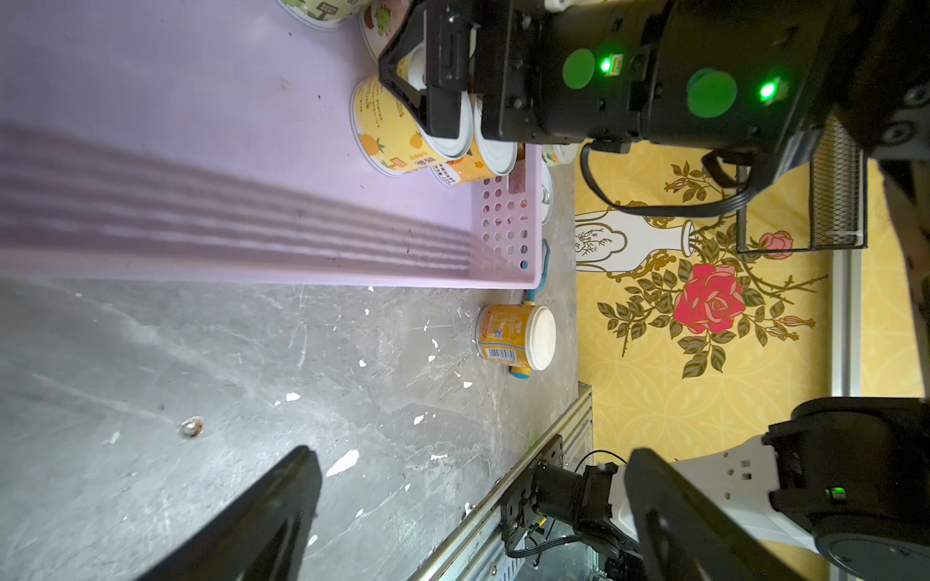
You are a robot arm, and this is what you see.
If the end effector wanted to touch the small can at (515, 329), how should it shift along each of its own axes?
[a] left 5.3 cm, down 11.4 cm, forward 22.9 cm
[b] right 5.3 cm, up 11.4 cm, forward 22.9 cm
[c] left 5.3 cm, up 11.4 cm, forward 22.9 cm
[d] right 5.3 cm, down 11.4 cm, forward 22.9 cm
d

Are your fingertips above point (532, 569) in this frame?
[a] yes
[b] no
a

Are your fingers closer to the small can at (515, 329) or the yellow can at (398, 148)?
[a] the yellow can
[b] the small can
a

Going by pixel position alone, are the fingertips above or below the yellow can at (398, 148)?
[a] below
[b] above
a

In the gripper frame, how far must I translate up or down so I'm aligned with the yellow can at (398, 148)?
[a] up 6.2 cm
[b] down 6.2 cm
a

